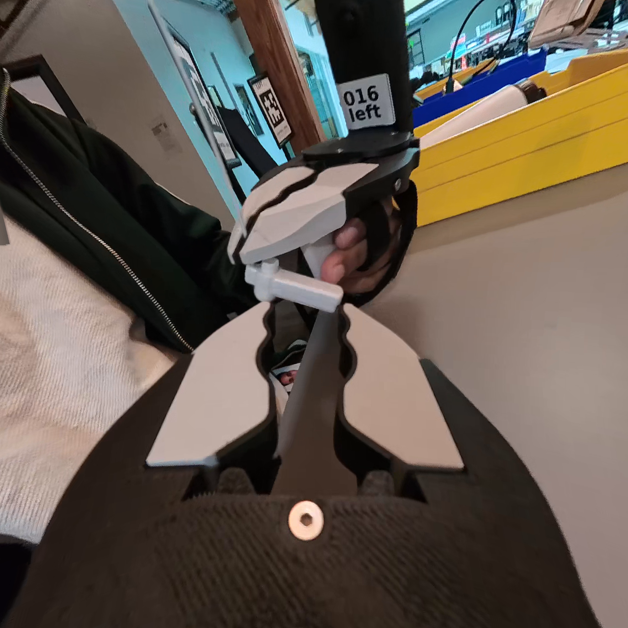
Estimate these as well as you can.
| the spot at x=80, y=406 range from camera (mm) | 221 |
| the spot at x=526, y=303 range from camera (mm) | 236 |
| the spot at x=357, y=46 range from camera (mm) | 171 |
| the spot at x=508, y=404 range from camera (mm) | 177 |
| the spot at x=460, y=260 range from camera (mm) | 323 |
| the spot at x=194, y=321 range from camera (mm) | 326 |
